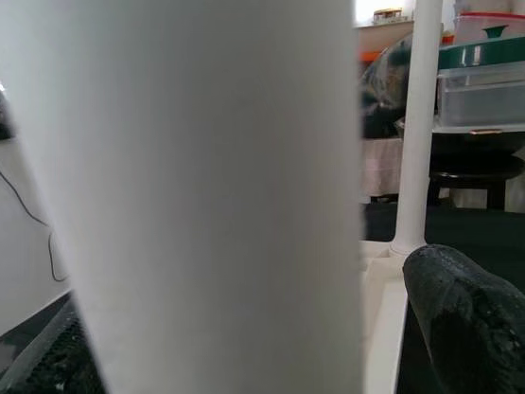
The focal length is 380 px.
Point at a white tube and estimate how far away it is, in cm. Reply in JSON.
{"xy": [409, 239], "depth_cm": 50.6}
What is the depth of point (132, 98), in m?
0.059
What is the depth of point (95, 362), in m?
0.067
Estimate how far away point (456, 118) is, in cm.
82.9
